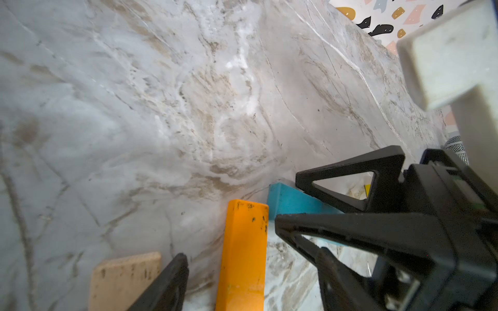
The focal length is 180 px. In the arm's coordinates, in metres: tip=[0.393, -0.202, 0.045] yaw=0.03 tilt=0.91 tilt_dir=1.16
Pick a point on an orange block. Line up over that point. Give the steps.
Orange block: pixel (242, 256)
Spot straight below the gripper: (231, 255)
Gap right in the image ≈ 0.008 m
Gap up in the image ≈ -0.001 m
Image right, in the arm's axes = (cos(yaw), sin(yaw)) = (cos(0.03), sin(0.03)) = (1.000, 0.030)
Image up, in the arm's axes = (-sin(yaw), cos(yaw)) = (-0.030, 1.000)
Move = gap right × image right + gap up × image up = 0.008 × (1.000, 0.030) + (-0.001) × (-0.030, 1.000) = (0.008, -0.001) m
Goal = tip + move = (0.393, -0.202) + (0.008, -0.001) = (0.401, -0.203) m
Distance to move = √(0.008² + (-0.001)²) = 0.008 m
Lined up before moving (within 0.02 m)? 0.008 < 0.02, so yes
